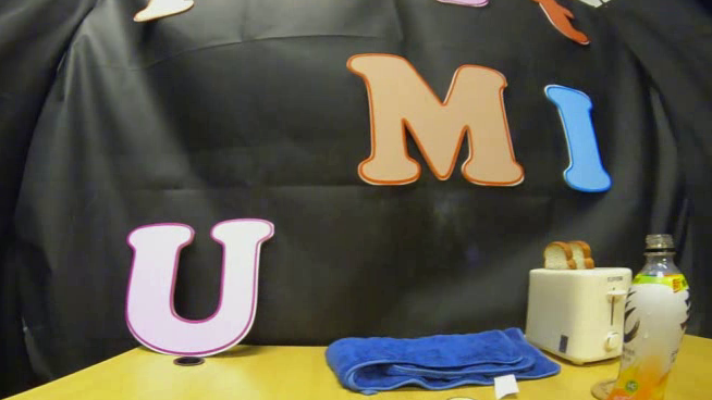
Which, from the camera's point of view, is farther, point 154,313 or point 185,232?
point 185,232

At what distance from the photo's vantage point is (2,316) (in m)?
0.470

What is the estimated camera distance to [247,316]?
25.63 inches

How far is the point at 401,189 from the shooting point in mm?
789

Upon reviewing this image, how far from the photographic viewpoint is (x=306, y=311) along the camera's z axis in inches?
28.64

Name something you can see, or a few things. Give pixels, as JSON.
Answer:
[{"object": "bottle", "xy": [642, 347]}]

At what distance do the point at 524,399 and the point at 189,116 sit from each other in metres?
0.971

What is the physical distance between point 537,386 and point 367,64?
830 millimetres

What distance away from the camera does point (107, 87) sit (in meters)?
0.783

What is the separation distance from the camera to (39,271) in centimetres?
60.2

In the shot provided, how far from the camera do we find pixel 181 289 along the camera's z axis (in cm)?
70.2

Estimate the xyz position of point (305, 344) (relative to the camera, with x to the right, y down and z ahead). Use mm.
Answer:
(-107, 365, 712)

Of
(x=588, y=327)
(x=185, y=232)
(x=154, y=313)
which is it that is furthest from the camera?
(x=185, y=232)

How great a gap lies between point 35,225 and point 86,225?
17.2 cm

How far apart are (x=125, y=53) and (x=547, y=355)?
4.750 feet

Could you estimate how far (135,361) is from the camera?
1.596 feet

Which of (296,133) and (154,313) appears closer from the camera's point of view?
(154,313)

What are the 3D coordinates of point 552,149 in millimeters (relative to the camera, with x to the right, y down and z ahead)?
(548, -183, 859)
